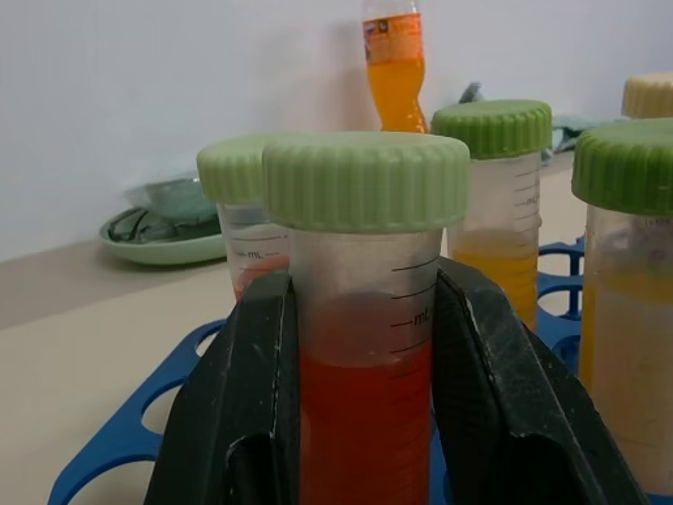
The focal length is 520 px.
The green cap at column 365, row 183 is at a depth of 7.1 cm.
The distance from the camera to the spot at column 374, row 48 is 53.0 cm.
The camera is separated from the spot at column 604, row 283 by 10.6 cm.
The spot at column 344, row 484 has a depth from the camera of 9.3 cm.
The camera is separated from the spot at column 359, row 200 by 7.1 cm.
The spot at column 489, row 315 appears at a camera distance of 7.5 cm.
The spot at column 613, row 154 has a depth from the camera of 9.4 cm.
